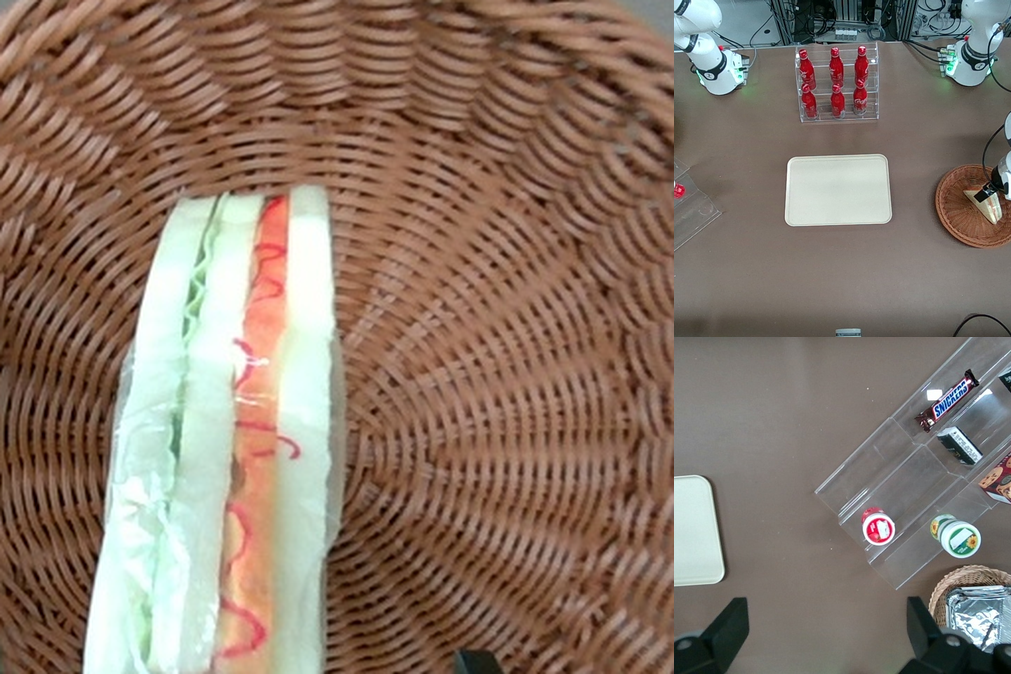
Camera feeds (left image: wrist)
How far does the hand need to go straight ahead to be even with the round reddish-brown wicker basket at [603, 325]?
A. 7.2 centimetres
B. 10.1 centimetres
B

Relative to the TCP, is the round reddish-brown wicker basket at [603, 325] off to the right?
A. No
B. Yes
B

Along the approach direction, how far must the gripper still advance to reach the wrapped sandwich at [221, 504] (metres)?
0.008 metres

